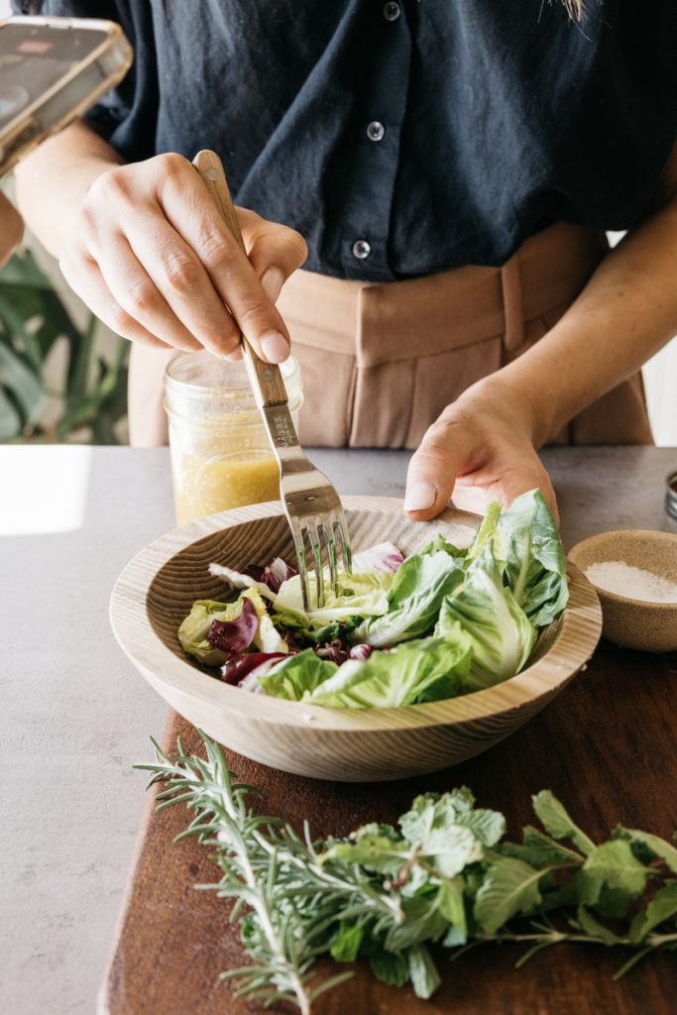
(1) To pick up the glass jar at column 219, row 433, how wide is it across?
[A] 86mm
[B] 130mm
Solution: [A] 86mm
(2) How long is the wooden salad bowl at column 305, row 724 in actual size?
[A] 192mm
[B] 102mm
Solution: [A] 192mm
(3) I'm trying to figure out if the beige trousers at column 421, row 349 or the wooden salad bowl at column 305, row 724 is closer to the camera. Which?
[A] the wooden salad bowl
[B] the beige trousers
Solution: [A] the wooden salad bowl
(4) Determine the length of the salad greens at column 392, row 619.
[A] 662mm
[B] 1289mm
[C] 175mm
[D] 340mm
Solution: [C] 175mm
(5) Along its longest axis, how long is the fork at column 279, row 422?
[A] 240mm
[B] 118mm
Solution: [A] 240mm
